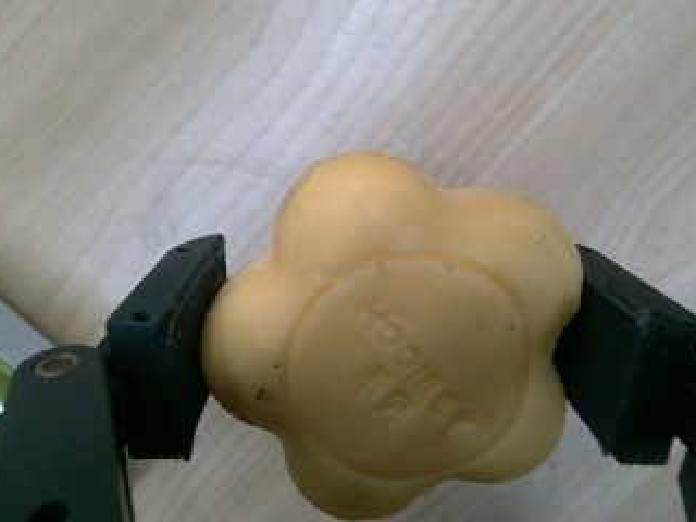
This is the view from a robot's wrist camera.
For this image, is point (316, 418) less than 0.14 m away from the camera?
Answer:
yes
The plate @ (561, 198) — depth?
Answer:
no plate in view
